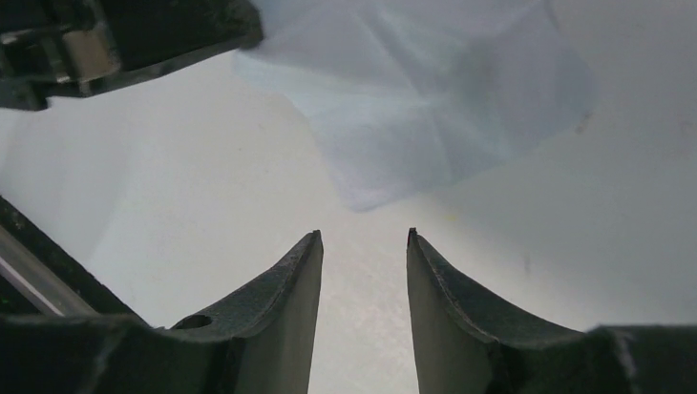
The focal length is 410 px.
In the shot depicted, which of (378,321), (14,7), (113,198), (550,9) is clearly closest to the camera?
(14,7)

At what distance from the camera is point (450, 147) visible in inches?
7.81

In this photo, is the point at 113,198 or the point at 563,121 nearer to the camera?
the point at 563,121

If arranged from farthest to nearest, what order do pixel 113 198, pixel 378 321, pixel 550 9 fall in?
pixel 113 198
pixel 378 321
pixel 550 9

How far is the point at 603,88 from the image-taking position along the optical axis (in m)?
0.176

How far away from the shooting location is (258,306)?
84mm

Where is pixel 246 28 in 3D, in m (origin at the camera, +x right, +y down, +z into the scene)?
(-0.039, -0.065, 0.159)

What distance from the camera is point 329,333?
22.7cm

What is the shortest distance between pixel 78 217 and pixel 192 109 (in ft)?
0.369

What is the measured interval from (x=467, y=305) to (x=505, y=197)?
123mm

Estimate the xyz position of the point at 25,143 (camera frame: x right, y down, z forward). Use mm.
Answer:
(-216, -36, 283)

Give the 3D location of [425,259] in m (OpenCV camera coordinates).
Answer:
(0.021, 0.017, 0.112)

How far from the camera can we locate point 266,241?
234 mm

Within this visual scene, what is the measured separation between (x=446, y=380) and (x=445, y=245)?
0.434 ft

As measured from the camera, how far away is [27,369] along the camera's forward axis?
0.105 feet

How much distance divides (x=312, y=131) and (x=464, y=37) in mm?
89

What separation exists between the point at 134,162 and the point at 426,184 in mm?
179

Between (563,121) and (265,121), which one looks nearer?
(563,121)

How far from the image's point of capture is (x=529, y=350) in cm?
4.1

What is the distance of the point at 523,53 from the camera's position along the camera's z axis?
185mm

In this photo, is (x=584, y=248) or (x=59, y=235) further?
(x=59, y=235)

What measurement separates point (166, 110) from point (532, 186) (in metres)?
0.206

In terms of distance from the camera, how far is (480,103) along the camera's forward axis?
192mm
